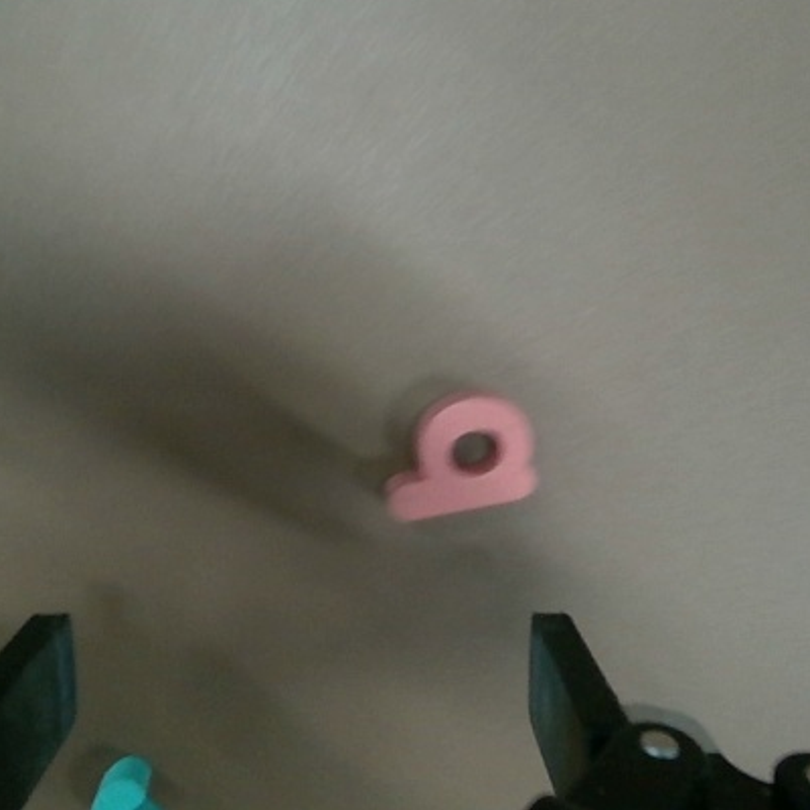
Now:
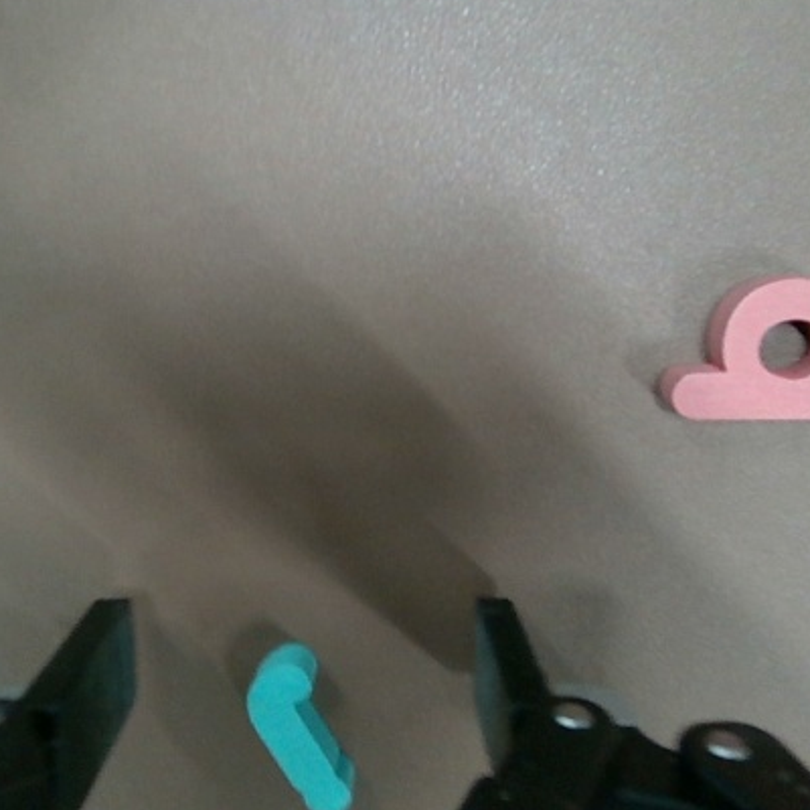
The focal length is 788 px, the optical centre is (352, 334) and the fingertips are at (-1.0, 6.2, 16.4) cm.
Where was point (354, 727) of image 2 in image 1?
out of view
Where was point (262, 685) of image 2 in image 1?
[102, 800]
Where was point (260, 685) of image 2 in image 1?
[101, 800]
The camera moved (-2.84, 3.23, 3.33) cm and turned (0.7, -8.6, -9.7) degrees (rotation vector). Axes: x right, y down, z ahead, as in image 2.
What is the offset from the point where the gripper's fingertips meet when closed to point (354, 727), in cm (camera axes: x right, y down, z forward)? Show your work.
Same point in image 1: out of view, so can't triangulate
Estimated depth ≈ 15.7 cm
Right of the camera = (x - centre x) · depth / focal length = (354 - 352) · 15.7 / 788 = 0.0 cm
Down from the camera = (y - centre y) · depth / focal length = (727 - 334) · 15.7 / 788 = 7.8 cm
Offset = (right, down, depth) - fingertips = (0.0, 7.8, 15.7) - (-1.0, 6.2, 16.4) = (1.0, 1.6, -0.7) cm
Would closing now pinch that exact spot? maybe
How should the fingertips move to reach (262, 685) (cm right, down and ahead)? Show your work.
Same point in image 1: (102, 800)
Lens distortion: small
Corrected for the turn = (102, 800) rotated by (-0.7, 8.6, 9.7) degrees = (153, 756)
Shift in x = 153 - 262 = -109 px
Pixels from centre = 153 - 352 = -199 px
Depth = (focal length · move right - pixels from centre · move ahead) / shift = (788 · (-2.84) - (-199) · 3.33) / (-109) = (-2237.92 - (-662.67)) / (-109) = -1575.25 / (-109) = 14.5 cm
Right of the camera = (x - centre x) · depth / focal length = (262 - 352) · 14.5 / 788 = -1.7 cm
Down from the camera = (y - centre y) · depth / focal length = (685 - 334) · 14.5 / 788 = 6.5 cm
Offset = (right, down, depth) - fingertips = (-1.7, 6.5, 14.5) - (-1.0, 6.2, 16.4) = (-0.7, 0.3, -1.9) cm
Would closing now pinch that exact spot? yes
